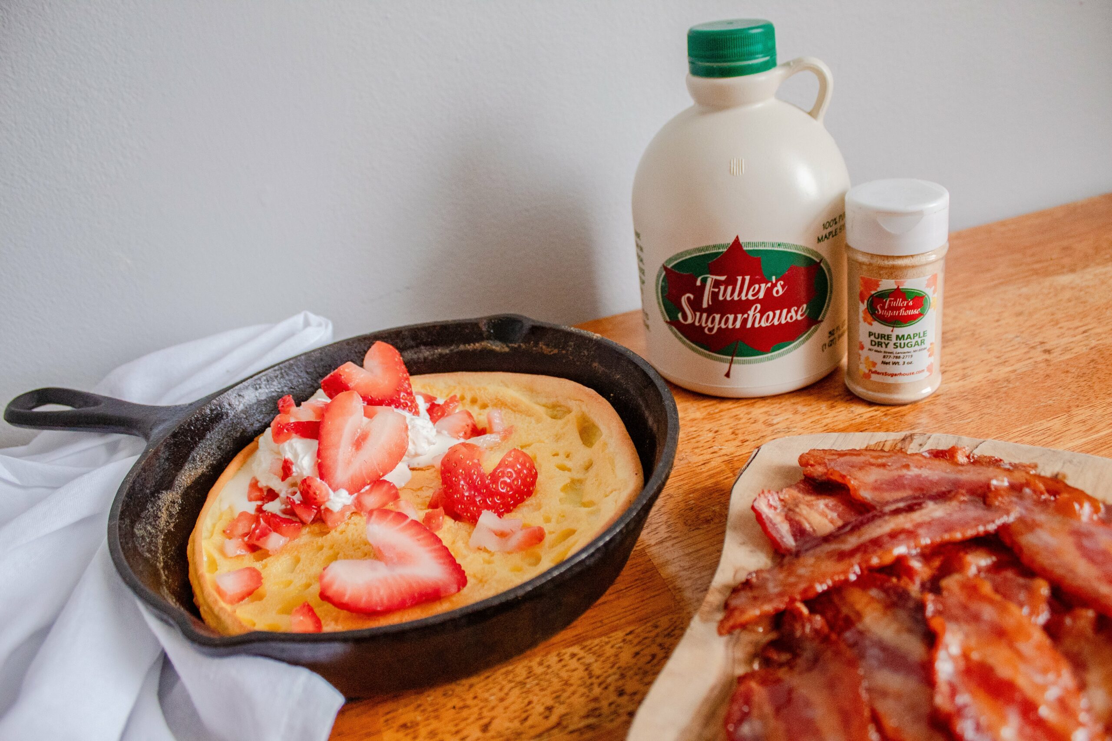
the white shaker cap @ (898, 217) depth from viewpoint = 0.481 metres
dist the green screw cap @ (731, 48) to the white plastic jug @ (743, 225) = 0.081 metres
camera depth of the bacon strip @ (861, 550) = 0.393 metres
range to the white plastic jug @ (743, 225) = 0.504 metres
closer to viewer the skillet rim vs point (51, 539) = the skillet rim
